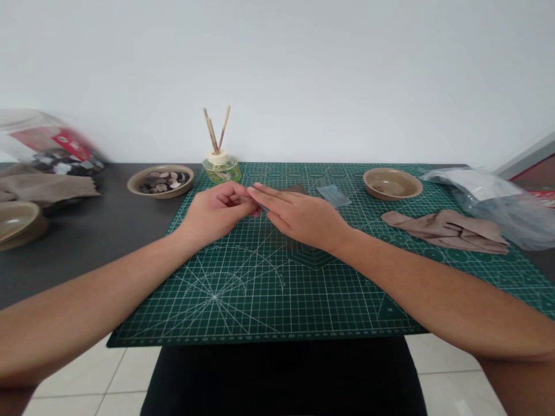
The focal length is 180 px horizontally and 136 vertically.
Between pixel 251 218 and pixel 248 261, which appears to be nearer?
pixel 248 261

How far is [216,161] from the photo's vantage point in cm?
36.6

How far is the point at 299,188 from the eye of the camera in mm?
390

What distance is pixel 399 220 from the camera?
1.038 feet

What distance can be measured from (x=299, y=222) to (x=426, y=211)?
0.295m

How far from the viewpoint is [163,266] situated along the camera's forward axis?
0.758 ft

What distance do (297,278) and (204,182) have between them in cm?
33.4

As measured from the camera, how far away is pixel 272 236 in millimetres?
310

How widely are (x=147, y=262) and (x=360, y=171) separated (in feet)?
1.529

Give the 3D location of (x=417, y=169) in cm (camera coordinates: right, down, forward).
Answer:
(36.0, -13.3, 43.5)

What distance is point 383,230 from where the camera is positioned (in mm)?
310

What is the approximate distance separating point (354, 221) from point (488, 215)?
0.244 m

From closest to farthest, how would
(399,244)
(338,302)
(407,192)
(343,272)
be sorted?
(338,302) → (343,272) → (399,244) → (407,192)

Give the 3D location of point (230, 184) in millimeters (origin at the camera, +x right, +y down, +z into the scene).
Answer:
(-65, -44, 258)

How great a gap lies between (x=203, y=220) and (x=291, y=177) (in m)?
0.251

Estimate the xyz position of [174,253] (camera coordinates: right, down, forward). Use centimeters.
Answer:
(-12.8, 7.5, 23.5)

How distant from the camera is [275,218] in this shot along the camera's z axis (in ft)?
0.762

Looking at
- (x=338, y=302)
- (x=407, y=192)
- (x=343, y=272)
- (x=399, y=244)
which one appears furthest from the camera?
(x=407, y=192)

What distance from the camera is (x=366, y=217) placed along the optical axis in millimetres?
332

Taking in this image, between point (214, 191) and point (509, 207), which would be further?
point (509, 207)

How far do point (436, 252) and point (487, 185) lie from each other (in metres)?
0.211

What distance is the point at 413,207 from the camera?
1.137ft
